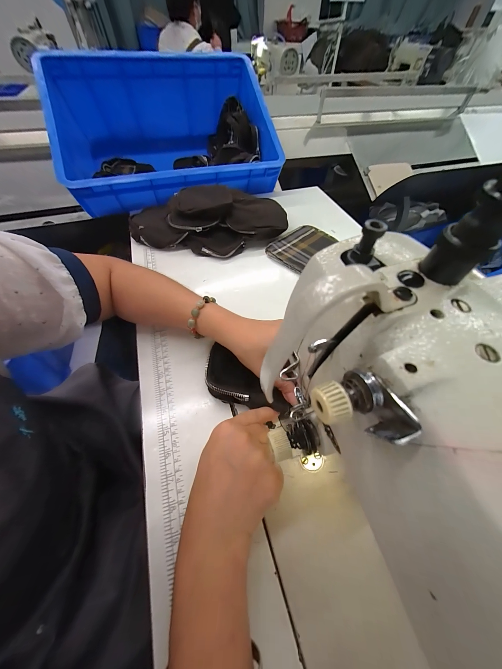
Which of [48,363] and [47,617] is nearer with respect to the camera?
[47,617]

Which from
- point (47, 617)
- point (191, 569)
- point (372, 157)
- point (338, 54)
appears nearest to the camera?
point (191, 569)

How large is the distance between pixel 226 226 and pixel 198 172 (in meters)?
0.178

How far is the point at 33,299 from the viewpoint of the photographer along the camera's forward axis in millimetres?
236

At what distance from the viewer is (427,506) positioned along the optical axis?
0.247 feet

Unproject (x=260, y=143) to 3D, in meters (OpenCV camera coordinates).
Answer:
(0.029, -0.558, 0.637)

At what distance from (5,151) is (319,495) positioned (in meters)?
1.176

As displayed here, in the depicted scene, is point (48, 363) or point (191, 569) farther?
point (48, 363)

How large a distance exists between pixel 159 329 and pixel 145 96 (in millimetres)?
704

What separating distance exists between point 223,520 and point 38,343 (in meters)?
0.294

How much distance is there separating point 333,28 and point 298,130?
121.4 cm

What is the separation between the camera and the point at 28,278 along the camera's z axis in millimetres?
229

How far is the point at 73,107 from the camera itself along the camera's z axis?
0.568 meters

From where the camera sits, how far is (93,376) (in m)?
0.423

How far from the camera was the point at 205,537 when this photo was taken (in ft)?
0.554

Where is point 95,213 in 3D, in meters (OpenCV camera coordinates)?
(-0.376, -0.293, 0.527)

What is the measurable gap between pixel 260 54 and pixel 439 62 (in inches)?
52.50

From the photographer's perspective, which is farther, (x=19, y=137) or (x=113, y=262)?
(x=19, y=137)

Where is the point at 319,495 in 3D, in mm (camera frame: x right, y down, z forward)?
(74, 174, 235)

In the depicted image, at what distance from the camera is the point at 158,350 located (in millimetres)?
332

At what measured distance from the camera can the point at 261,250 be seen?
0.475 meters

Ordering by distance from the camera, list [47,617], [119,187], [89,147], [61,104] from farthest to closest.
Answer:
[89,147]
[61,104]
[119,187]
[47,617]

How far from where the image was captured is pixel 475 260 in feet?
0.286
